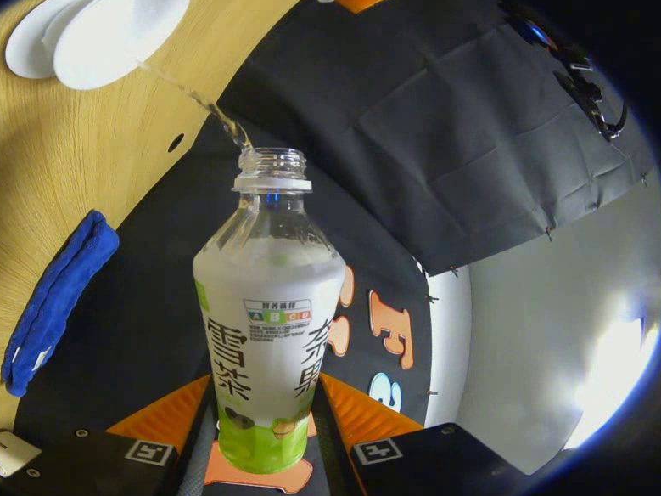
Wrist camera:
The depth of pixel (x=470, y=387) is 65.2 inches.
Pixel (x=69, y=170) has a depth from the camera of 6.3 inches.
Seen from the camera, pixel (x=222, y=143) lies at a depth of 27.7 inches.
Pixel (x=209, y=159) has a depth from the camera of 25.4 inches.
